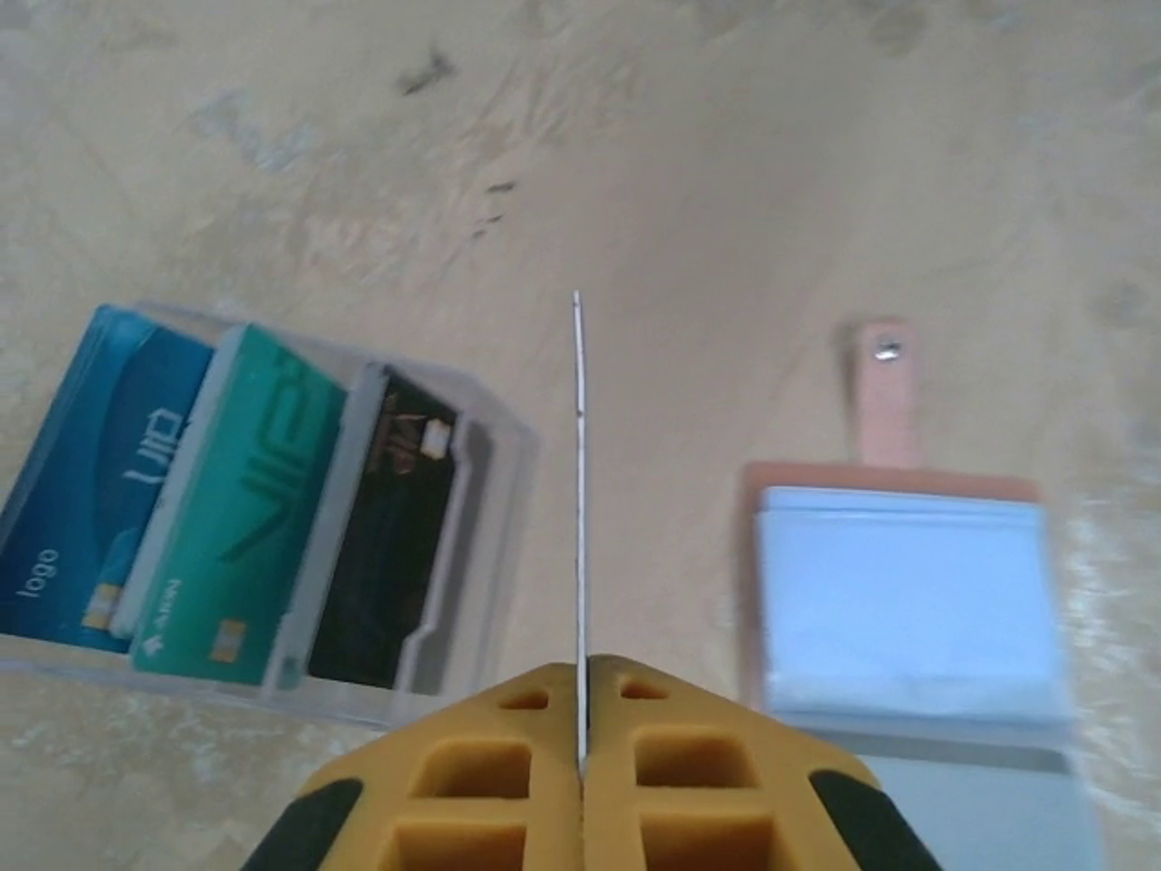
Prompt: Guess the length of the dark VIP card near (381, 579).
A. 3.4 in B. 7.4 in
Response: A.

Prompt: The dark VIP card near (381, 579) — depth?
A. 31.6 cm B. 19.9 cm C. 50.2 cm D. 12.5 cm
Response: B.

